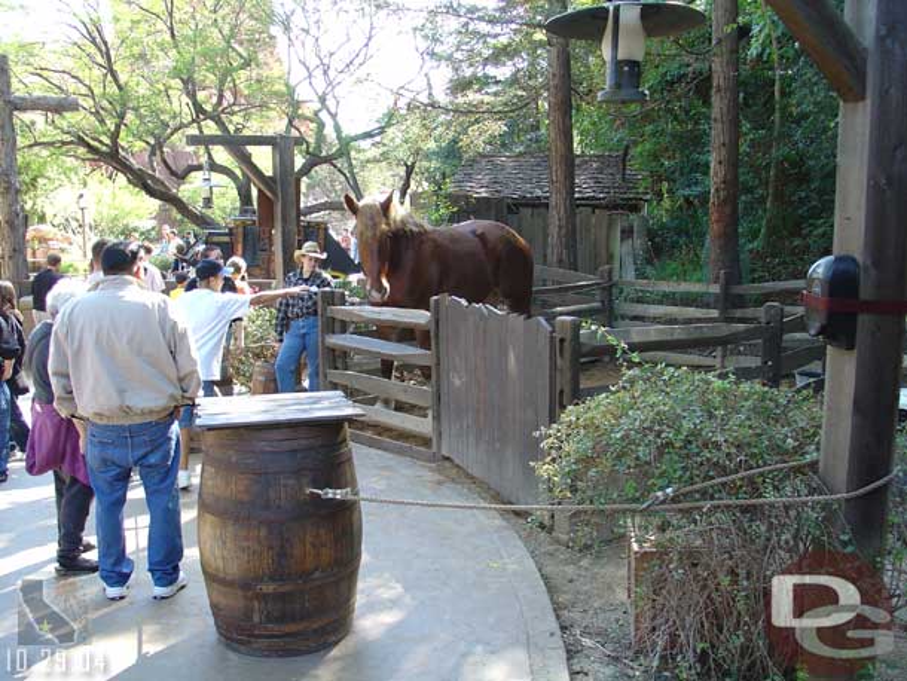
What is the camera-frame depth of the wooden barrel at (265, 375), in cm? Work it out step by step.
Opposite edges: (263, 359), (263, 394)
True size parallel to the image plane ≈ 32.8 cm
Apparent size = 394 - 359 = 35 px
Focal length ≈ 850 px
Distance from the camera = focal length × true size / apparent size = 850 × 32.8 / 35 = 796.6 cm
